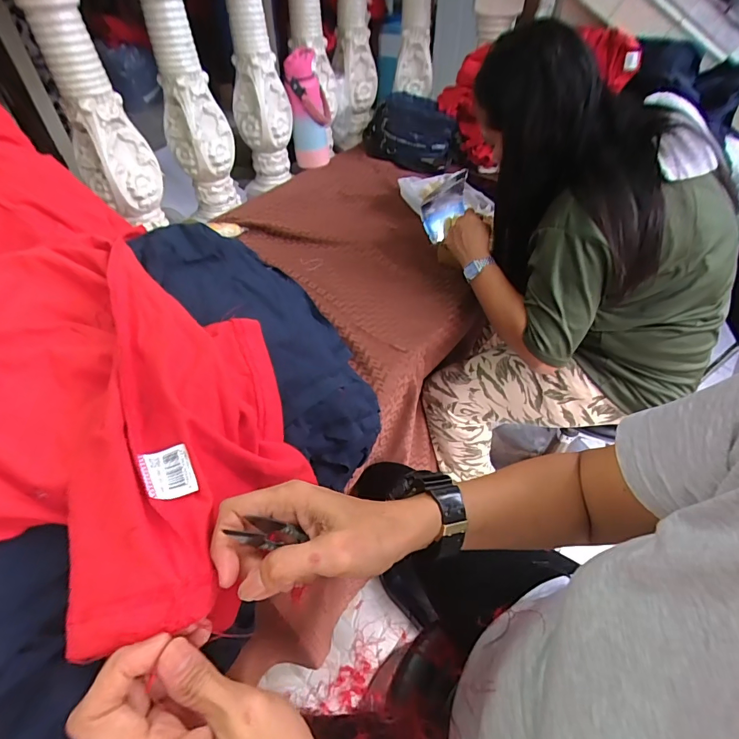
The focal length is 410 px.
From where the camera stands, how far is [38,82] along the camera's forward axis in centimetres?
89.4

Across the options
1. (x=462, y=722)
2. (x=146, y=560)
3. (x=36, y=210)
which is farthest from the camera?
(x=36, y=210)

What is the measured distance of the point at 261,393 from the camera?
1.166ft

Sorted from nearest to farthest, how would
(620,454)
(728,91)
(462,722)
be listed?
1. (620,454)
2. (462,722)
3. (728,91)

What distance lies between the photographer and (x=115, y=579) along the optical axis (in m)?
0.226

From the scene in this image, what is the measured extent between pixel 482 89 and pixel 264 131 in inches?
22.58

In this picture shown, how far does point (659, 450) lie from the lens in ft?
0.945

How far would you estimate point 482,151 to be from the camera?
1.170m

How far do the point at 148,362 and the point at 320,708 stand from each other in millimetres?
922

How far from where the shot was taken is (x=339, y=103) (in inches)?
48.34

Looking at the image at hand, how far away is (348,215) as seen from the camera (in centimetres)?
104.0

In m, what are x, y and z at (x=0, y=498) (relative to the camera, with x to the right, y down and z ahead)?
(-0.231, 0.081, 0.258)

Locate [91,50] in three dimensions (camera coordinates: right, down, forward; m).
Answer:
(-0.467, -0.536, 0.690)

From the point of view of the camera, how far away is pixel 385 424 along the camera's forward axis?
74.2cm

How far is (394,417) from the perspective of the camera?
2.419ft

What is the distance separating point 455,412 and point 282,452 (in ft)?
1.964

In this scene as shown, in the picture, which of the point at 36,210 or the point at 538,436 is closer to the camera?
the point at 36,210

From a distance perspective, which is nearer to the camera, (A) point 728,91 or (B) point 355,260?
(B) point 355,260

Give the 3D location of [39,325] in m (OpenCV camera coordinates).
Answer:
(-0.278, -0.037, 0.347)

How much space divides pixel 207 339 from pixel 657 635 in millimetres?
365

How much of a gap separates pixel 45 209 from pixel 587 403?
0.935 m

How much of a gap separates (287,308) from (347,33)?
3.464 ft

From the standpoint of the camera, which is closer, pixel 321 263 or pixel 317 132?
pixel 321 263
